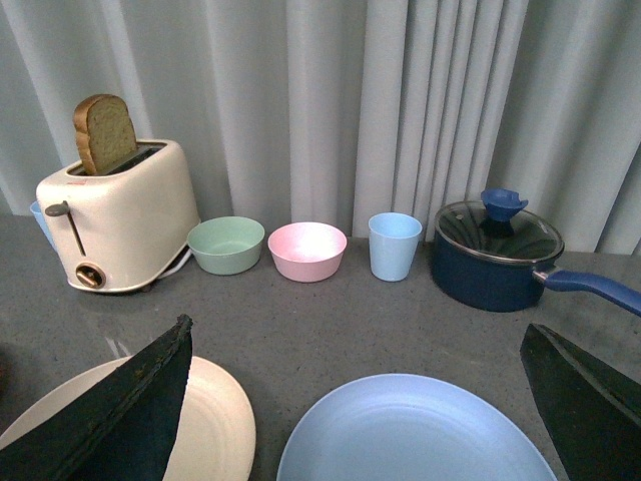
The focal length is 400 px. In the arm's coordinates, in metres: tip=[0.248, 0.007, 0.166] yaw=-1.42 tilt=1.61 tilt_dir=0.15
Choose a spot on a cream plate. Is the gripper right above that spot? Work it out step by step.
Cream plate: at (216, 421)
Spot straight below the gripper: below the image
Gap right in the image ≈ -0.111 m
Gap up in the image ≈ 0.170 m
Image right, in the arm's axes = (cos(yaw), sin(yaw)) = (cos(-1.42), sin(-1.42)) = (0.150, -0.989)
Image up, in the arm's axes = (-sin(yaw), cos(yaw)) = (0.989, 0.150)
Move = gap right · image right + gap up · image up = -0.111 · (0.150, -0.989) + 0.170 · (0.989, 0.150) = (0.151, 0.135) m
New position = tip + move = (0.248, 0.007) + (0.151, 0.135) = (0.399, 0.142) m
Distance to move = √(0.151² + 0.135²) = 0.203 m
Lined up (within 0.02 m)? 0.203 ≥ 0.02, so no
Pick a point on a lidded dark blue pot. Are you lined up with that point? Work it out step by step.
Lidded dark blue pot: at (497, 255)
Spot straight below the gripper: below the image
Gap right in the image ≈ 0.202 m
Gap up in the image ≈ 0.346 m
Image right, in the arm's axes = (cos(yaw), sin(yaw)) = (cos(-1.42), sin(-1.42)) = (0.150, -0.989)
Image up, in the arm's axes = (-sin(yaw), cos(yaw)) = (0.989, 0.150)
Move = gap right · image right + gap up · image up = 0.202 · (0.150, -0.989) + 0.346 · (0.989, 0.150) = (0.372, -0.148) m
New position = tip + move = (0.248, 0.007) + (0.372, -0.148) = (0.620, -0.141) m
Distance to move = √(0.372² + (-0.148)²) = 0.400 m
Lined up (within 0.02 m)? 0.400 ≥ 0.02, so no
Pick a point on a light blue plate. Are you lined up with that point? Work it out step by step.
Light blue plate: at (416, 432)
Spot straight below the gripper: below the image
Gap right in the image ≈ 0.074 m
Gap up in the image ≈ 0.168 m
Image right, in the arm's axes = (cos(yaw), sin(yaw)) = (cos(-1.42), sin(-1.42)) = (0.150, -0.989)
Image up, in the arm's axes = (-sin(yaw), cos(yaw)) = (0.989, 0.150)
Move = gap right · image right + gap up · image up = 0.074 · (0.150, -0.989) + 0.168 · (0.989, 0.150) = (0.177, -0.048) m
New position = tip + move = (0.248, 0.007) + (0.177, -0.048) = (0.425, -0.041) m
Distance to move = √(0.177² + (-0.048)²) = 0.183 m
Lined up (within 0.02 m)? 0.183 ≥ 0.02, so no
